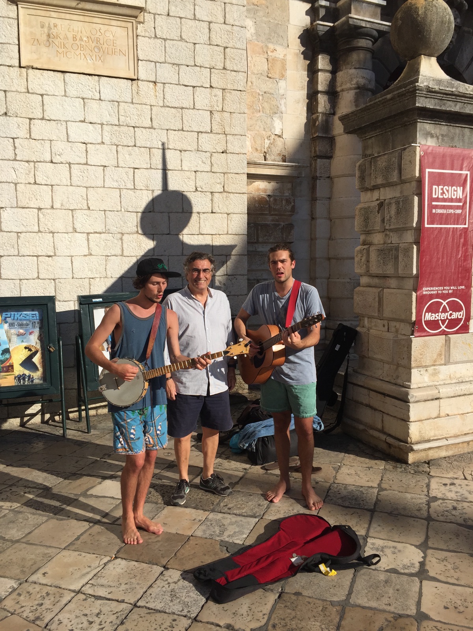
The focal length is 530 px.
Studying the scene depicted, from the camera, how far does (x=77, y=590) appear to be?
9.71ft

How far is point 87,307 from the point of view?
6289 mm

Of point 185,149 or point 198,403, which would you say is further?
point 185,149

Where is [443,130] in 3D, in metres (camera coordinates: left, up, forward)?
(-1.90, 1.70, 4.83)

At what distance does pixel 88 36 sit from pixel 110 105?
0.84 m

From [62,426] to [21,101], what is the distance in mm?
3839

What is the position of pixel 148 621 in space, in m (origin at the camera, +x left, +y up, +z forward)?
(0.45, -1.57, 2.70)

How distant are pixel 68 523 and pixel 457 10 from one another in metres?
10.2

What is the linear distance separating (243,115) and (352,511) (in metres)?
5.45

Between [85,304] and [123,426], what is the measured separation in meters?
3.20

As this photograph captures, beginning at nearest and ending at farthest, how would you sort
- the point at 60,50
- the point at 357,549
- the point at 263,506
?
the point at 357,549 → the point at 263,506 → the point at 60,50

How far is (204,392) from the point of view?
407cm

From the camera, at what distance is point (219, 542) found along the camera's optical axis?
347 cm

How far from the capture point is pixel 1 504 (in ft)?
13.6

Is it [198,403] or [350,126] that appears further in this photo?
[350,126]

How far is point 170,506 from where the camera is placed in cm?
404

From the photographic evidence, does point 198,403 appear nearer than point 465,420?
Yes

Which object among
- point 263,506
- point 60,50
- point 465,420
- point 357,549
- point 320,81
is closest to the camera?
point 357,549

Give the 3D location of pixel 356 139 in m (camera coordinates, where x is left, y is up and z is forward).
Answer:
(-1.91, 2.79, 8.33)

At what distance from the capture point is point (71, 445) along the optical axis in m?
5.61

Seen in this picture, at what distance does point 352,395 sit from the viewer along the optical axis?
555cm

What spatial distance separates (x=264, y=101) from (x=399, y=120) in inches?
151

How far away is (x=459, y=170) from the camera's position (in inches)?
191
